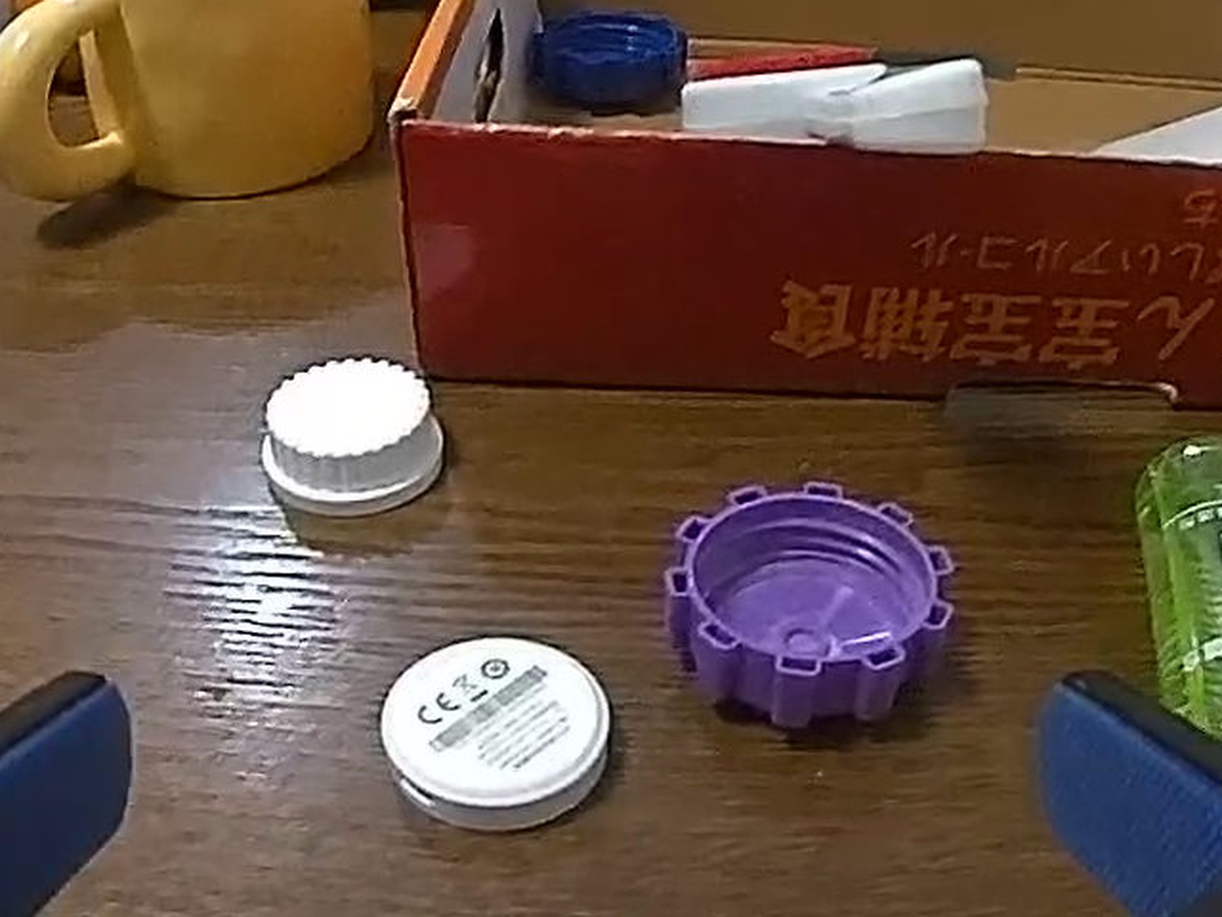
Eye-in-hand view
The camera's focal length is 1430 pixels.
If we keep only the pixel columns to the right of the purple ridged cap located at [810, 608]'s center, is the white screw cap located at [356, 444]'s center kept?
=> No.
Suppose the planner mirrors the frame horizontally. Which side, right or left, holds the white screw cap located at [356, 444]?
=> Right.
Sliding the purple ridged cap located at [810, 608] straight sideways out of the frame, which way is the shorter trip, right or left?
=> Right.
